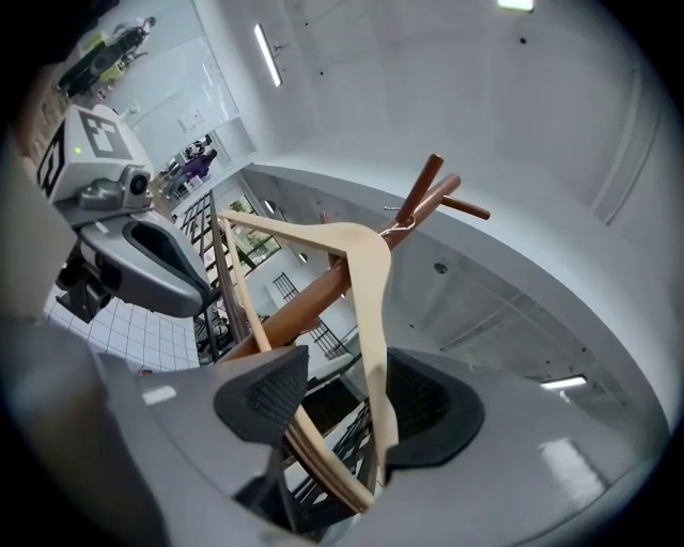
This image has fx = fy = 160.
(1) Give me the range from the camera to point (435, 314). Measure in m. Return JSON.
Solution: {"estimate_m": 3.81}
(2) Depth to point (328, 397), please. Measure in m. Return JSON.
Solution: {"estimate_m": 4.71}
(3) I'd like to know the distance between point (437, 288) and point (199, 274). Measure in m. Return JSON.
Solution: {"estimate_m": 3.79}
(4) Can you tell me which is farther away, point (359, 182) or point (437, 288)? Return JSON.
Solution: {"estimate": "point (437, 288)"}
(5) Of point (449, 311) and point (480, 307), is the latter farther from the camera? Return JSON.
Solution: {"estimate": false}
